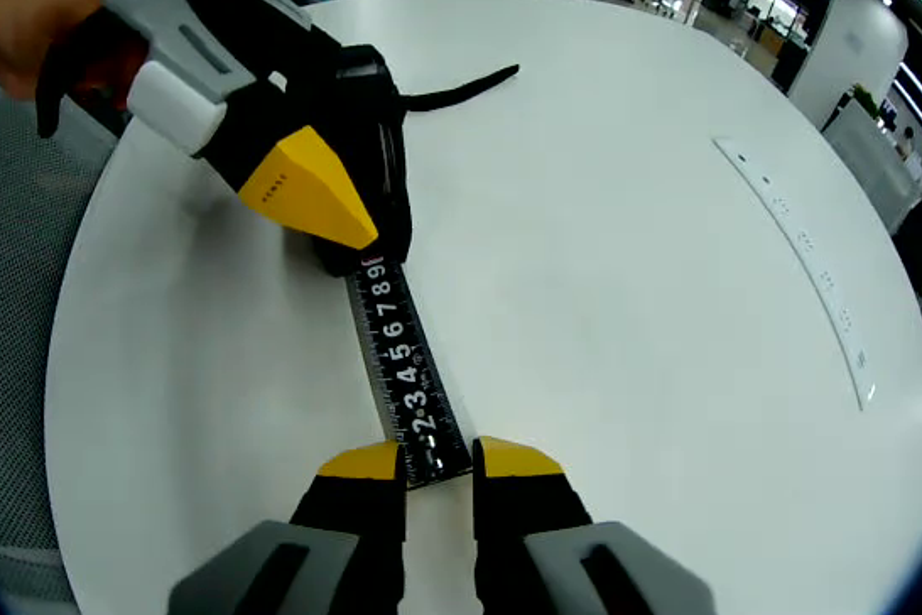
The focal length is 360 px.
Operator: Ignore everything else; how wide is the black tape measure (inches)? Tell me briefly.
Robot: About 0.9 inches across.
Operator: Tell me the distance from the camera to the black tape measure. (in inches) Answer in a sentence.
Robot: The depth is 4.7 inches.
